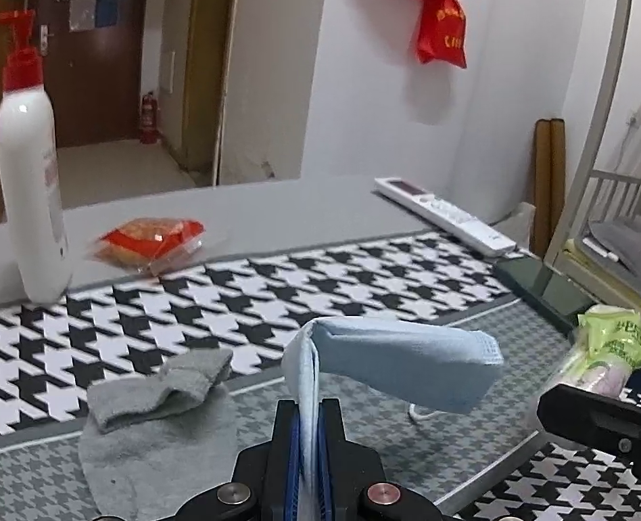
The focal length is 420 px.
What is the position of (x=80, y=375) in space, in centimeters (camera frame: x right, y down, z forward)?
(-13.7, 6.3, 20.2)

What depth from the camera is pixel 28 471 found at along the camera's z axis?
0.467 feet

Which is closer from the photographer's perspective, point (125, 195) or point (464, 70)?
point (464, 70)

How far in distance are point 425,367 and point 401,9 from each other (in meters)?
1.451

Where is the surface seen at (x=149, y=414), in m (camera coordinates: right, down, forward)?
(-0.079, 0.069, 0.170)

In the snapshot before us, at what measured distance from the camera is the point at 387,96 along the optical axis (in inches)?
55.04

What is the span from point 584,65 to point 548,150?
1.912 ft

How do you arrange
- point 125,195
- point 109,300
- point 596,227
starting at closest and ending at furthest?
point 109,300 → point 596,227 → point 125,195

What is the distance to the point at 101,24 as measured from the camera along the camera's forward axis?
8.955ft

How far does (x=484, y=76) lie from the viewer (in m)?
1.577

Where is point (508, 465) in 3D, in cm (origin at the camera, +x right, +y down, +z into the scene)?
(10.4, 10.8, 19.0)

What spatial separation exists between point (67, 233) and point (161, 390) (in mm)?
250

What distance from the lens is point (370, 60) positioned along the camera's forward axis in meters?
1.292

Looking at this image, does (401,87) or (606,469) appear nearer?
(606,469)

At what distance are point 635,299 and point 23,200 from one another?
148.5 cm

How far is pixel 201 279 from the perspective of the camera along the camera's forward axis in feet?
0.992

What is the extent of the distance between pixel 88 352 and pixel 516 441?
259 millimetres

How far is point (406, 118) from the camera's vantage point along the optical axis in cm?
148.6

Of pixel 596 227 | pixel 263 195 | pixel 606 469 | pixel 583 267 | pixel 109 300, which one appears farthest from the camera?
pixel 596 227

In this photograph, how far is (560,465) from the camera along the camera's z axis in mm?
190

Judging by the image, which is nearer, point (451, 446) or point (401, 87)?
point (451, 446)

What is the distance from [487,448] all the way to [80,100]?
12.480 ft

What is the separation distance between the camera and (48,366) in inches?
7.94
